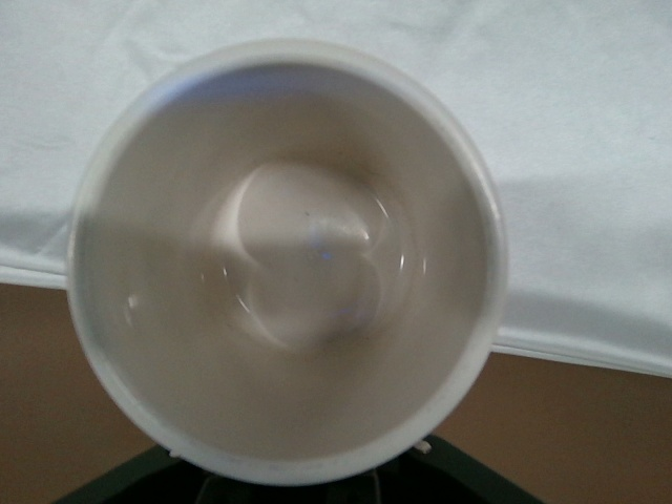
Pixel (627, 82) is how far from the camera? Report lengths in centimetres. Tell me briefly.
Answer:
It's about 25.4 cm away.
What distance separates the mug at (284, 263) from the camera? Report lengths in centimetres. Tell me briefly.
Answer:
It's about 17.9 cm away.
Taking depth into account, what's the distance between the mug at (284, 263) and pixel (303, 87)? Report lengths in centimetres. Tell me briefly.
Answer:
Straight line: 8.2 cm.
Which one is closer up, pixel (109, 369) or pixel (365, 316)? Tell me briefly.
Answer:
The closer one is pixel (109, 369).
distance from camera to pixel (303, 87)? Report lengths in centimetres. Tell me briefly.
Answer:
Depth: 11.8 cm.
